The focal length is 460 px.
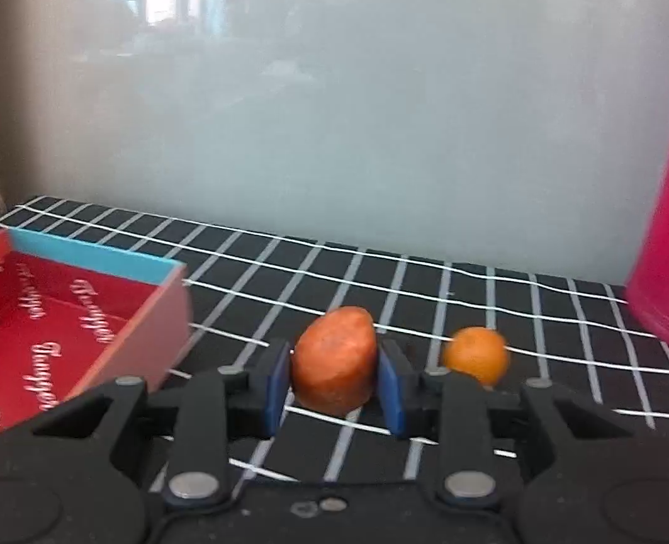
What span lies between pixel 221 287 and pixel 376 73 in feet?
0.736

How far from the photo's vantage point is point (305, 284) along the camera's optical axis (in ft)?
1.218

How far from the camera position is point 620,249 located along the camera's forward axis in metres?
0.395

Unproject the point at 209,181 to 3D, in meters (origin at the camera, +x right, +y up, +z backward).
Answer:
(-0.131, 0.094, -0.474)

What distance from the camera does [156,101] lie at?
1.463 ft

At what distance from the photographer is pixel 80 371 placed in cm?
26.3

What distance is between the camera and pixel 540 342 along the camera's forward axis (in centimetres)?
31.9

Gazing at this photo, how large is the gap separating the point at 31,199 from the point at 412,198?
1.456ft

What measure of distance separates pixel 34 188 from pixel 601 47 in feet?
2.255

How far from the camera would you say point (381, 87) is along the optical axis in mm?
388

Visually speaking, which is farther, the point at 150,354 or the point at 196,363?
the point at 196,363

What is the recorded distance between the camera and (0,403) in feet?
0.741

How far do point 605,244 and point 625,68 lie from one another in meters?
0.167

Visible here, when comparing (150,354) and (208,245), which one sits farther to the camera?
(208,245)

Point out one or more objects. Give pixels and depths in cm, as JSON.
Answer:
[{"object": "round orange fruit", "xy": [474, 355], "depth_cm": 26.0}, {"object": "box", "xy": [31, 314], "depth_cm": 30.1}]

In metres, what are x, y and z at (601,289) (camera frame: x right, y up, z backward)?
(0.243, -0.020, -0.379)

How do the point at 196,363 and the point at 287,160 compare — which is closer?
the point at 196,363

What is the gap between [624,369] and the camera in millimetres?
290
